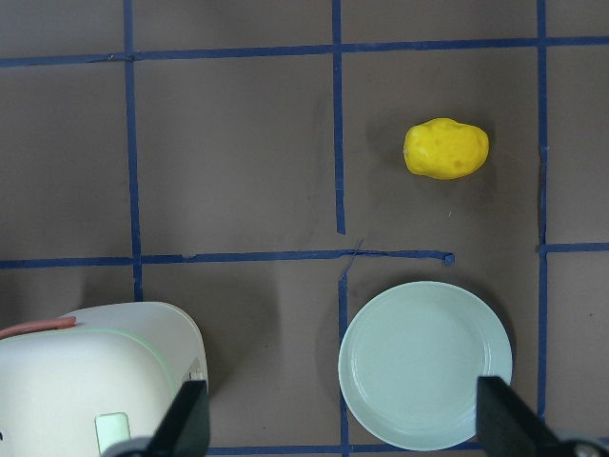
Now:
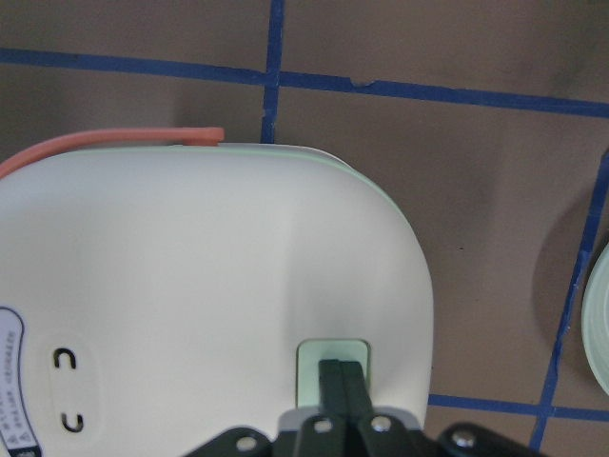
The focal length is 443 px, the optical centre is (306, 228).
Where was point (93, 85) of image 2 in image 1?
[34, 276]
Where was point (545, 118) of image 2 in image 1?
[299, 263]
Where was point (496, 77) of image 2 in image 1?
[265, 244]
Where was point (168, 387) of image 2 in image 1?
[43, 444]
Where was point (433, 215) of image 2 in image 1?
[245, 328]
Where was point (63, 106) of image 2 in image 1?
[17, 290]
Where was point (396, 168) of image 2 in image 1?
[217, 303]
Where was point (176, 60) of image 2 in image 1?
[80, 257]
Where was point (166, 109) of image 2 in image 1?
[77, 284]
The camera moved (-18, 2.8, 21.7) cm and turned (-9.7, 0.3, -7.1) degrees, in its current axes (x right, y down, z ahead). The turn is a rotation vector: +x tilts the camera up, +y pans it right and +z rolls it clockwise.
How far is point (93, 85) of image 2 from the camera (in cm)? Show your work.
In image 1: (34, 276)
Lens distortion: small
Corrected for the turn = (34, 276) rotated by (9.7, -0.3, 7.1) degrees = (31, 167)
Shift in y = 167 - 85 = 82 px
Pixels from centre = 167 - 228 = -61 px
Depth = (focal length × move down - pixels from centre × move ahead) / shift = (443 × 2.8 - (-61) × 21.7) / 82 = (1240.4 - (-1323.7)) / 82 = 2564.1 / 82 = 31.3 cm
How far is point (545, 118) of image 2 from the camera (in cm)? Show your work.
In image 1: (299, 263)
Lens distortion: small
Corrected for the turn = (299, 263) rotated by (9.7, -0.3, 7.1) degrees = (297, 187)
Shift in x = 297 - 545 = -248 px
Pixels from centre = 297 - 306 = -9 px
Depth = (focal length × move right - pixels from centre × move ahead) / shift = (443 × (-18) - (-9) × 21.7) / (-248) = (-7974 - (-195.3)) / (-248) = -7778.7 / (-248) = 31.4 cm
